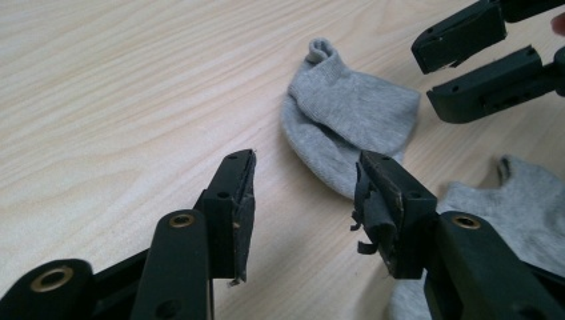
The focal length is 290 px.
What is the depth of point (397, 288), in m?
0.13
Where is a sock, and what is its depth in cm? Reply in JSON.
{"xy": [349, 112], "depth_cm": 15.7}
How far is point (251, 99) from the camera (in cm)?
17.7
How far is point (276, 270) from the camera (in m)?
0.13
